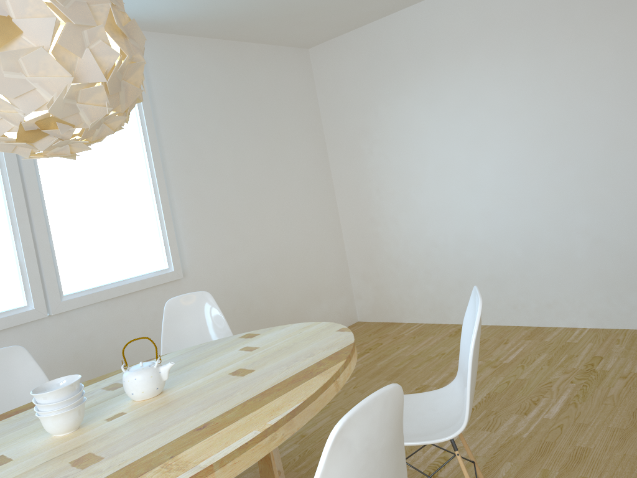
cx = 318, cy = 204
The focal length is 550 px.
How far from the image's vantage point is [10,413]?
206 cm

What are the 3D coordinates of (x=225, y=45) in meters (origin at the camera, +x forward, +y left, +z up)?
(4.56, 0.77, 1.32)

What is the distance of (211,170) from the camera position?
14.1 feet

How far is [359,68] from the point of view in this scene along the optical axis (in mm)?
4990

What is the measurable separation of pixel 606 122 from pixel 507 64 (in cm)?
82

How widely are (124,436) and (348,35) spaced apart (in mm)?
4136

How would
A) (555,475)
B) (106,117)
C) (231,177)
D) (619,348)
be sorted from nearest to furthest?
(106,117) → (555,475) → (619,348) → (231,177)

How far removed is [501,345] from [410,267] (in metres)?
1.17

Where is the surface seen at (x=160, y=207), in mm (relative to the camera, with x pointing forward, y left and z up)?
(3882, 1116, -23)

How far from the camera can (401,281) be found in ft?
16.4

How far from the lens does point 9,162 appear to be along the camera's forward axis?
3165 mm

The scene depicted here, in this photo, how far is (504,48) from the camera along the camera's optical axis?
13.5 ft

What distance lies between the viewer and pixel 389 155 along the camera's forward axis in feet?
16.1

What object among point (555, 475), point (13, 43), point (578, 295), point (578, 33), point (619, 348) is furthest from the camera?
point (578, 295)

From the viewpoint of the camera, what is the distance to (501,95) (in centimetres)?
418

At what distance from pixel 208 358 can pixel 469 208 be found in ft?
9.22

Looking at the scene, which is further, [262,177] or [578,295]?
[262,177]

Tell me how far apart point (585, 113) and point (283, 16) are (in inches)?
91.0

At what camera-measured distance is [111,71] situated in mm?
1593

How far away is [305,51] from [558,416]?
381 centimetres

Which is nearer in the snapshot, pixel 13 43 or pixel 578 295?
pixel 13 43

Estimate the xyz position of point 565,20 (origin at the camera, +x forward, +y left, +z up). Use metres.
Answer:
(3.82, -1.71, 1.27)

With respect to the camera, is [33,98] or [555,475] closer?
[33,98]
